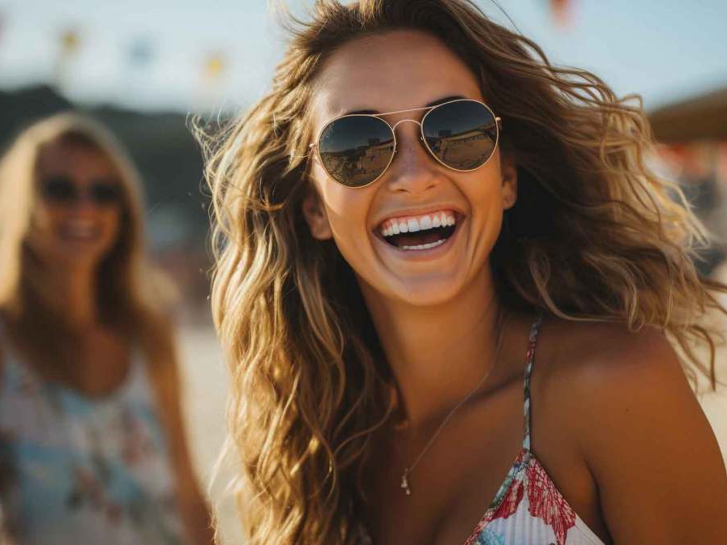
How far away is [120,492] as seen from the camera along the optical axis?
305cm

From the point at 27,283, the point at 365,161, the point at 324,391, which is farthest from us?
the point at 27,283

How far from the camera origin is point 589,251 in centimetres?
204

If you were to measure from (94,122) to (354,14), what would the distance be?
221 cm

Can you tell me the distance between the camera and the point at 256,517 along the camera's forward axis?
2.26m

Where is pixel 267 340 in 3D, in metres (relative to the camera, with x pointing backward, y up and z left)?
(-2.27, -0.22, 0.31)

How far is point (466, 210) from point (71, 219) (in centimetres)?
228

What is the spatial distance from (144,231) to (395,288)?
7.71 feet

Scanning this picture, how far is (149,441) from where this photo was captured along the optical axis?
3.23 meters

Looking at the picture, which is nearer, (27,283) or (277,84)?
(277,84)

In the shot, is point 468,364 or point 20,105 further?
point 20,105

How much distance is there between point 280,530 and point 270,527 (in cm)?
4

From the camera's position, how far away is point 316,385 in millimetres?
2279

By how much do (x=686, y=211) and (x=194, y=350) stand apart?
1795cm

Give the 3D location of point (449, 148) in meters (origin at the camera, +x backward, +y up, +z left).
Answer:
(-1.82, 0.33, -0.23)

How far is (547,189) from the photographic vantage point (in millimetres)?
2195

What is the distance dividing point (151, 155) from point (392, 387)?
5369 centimetres

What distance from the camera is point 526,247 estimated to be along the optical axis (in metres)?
2.19

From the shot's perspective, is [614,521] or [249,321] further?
[249,321]

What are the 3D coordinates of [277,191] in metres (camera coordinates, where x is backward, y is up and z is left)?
(-2.32, 0.27, 0.29)

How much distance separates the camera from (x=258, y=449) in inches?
87.7

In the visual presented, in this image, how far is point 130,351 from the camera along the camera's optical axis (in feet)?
11.4

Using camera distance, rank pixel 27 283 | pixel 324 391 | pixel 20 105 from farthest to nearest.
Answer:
1. pixel 20 105
2. pixel 27 283
3. pixel 324 391
